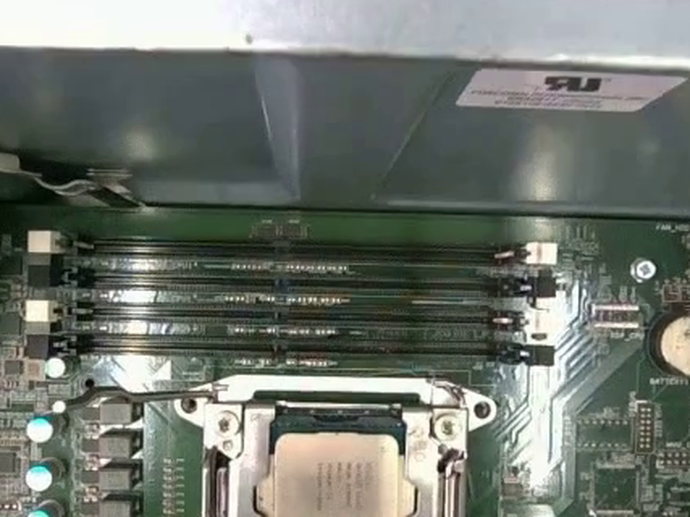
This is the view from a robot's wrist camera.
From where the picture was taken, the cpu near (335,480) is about 19.6 centimeters away.
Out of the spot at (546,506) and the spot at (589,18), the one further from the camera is the spot at (546,506).
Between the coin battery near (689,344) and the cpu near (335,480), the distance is 12.3 centimeters.
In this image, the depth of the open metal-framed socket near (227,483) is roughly 19.7 centimeters.
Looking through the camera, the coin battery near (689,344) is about 20.8 centimeters away.
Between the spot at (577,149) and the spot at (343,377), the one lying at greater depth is the spot at (343,377).
